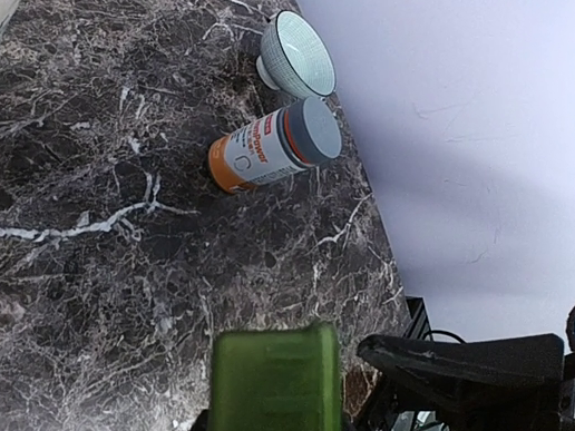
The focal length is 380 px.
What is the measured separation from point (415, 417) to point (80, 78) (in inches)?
24.68

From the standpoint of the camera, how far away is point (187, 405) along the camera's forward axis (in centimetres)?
25.6

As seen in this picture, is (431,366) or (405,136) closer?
(431,366)

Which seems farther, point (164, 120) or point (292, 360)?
point (164, 120)

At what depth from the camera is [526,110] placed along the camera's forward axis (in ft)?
1.644

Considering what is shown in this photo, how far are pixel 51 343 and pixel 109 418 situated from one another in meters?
0.063

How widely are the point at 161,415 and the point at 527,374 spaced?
0.233 m

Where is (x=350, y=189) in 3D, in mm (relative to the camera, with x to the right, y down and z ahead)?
(90, -36, 540)

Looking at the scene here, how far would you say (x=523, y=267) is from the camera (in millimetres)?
573

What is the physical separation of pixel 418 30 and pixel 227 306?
20.58 inches

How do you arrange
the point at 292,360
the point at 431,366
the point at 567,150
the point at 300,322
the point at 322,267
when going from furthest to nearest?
the point at 567,150 > the point at 322,267 > the point at 300,322 > the point at 431,366 > the point at 292,360

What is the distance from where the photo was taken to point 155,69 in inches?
11.98

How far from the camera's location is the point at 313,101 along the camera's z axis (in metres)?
0.283

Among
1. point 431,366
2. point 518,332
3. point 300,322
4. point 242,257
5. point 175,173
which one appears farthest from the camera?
point 518,332

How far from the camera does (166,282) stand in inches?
10.65

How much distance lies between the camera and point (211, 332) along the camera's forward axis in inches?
11.51

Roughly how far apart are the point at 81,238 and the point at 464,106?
22.29 inches

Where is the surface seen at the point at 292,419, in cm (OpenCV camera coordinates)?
(0.1, 3.6, 6.2)

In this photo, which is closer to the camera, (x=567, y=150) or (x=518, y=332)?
(x=567, y=150)

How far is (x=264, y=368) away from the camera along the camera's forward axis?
67mm

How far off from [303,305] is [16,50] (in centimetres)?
35.3

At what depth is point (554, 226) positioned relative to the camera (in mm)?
526

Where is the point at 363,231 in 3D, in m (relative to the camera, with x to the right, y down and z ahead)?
(0.111, 0.022, 0.548)
